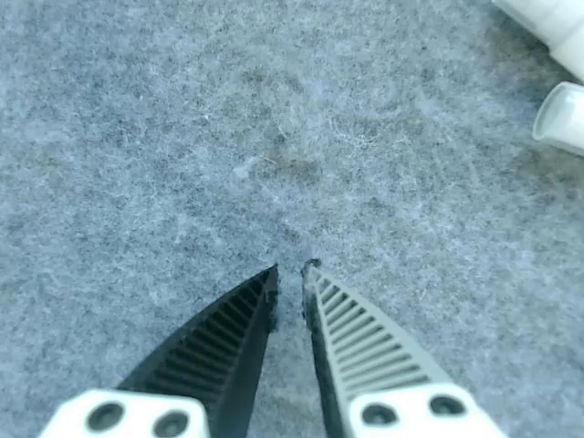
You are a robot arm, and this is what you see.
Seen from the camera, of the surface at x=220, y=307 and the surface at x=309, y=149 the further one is the surface at x=309, y=149.
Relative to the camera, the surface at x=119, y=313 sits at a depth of 14.0 cm.
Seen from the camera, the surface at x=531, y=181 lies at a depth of 12.8 cm.
